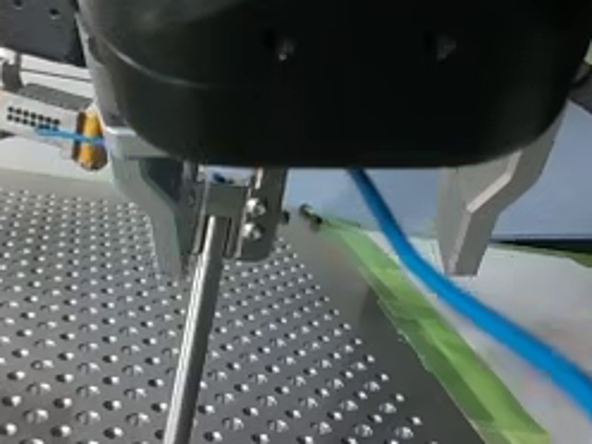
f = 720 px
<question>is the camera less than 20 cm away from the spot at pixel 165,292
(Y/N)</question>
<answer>N</answer>
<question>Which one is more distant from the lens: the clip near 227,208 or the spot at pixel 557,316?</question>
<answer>It's the spot at pixel 557,316.</answer>
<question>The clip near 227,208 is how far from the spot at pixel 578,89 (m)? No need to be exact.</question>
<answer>Roughly 1.10 m in a straight line.</answer>
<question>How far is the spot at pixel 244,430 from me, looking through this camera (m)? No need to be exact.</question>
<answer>0.30 m, roughly.</answer>
